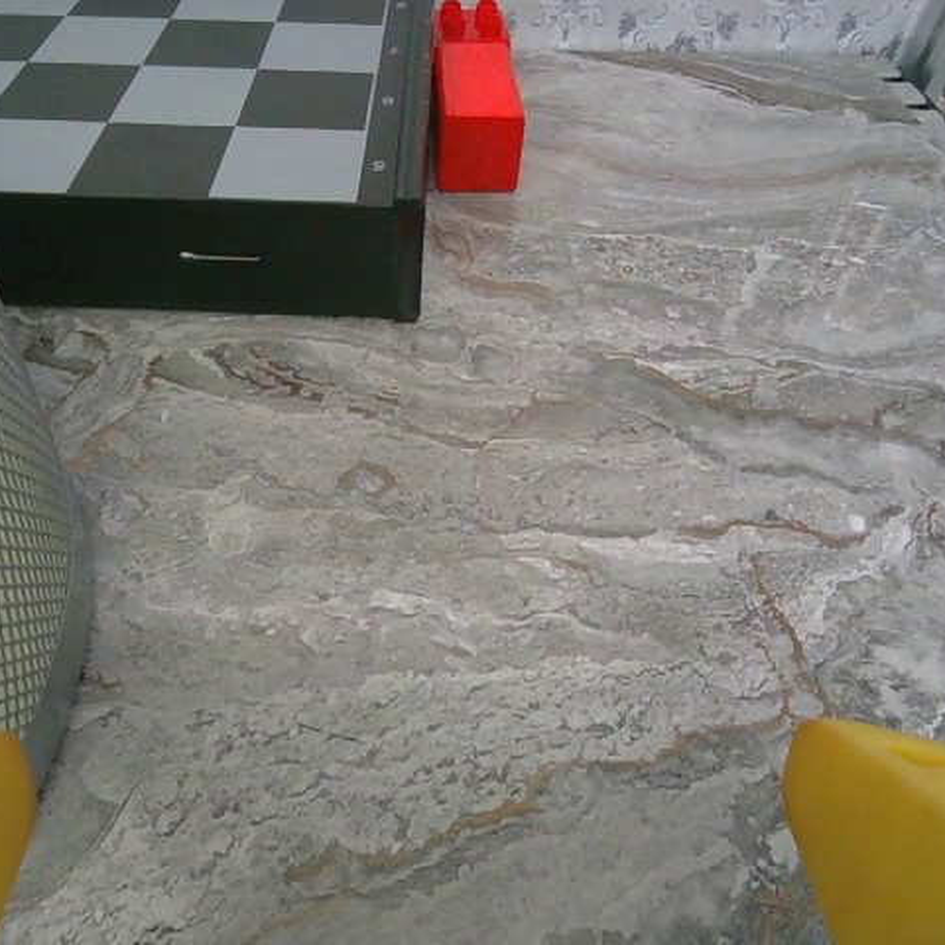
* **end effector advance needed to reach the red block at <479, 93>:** 9.3 inches
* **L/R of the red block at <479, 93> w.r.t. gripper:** right
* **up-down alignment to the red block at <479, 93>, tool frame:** up 3.1 inches
